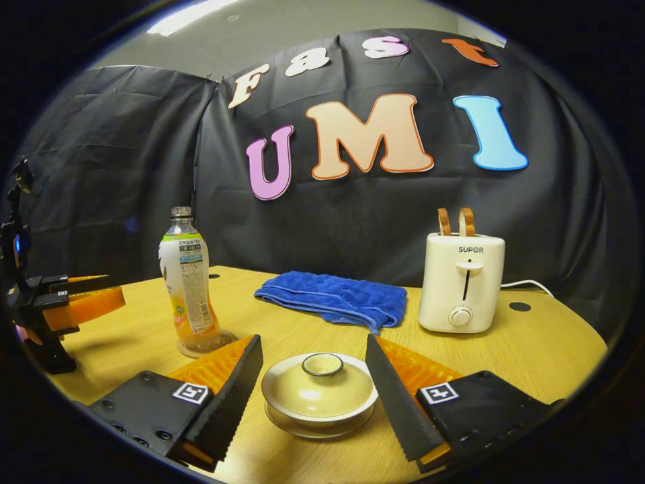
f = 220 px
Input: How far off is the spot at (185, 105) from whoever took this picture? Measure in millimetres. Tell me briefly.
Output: About 796 millimetres.
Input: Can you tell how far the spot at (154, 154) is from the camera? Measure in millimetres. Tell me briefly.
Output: Approximately 716 millimetres.
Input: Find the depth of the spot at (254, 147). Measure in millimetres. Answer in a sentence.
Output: It's roughly 832 millimetres from the lens.
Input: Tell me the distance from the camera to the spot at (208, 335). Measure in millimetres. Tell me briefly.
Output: 233 millimetres from the camera.
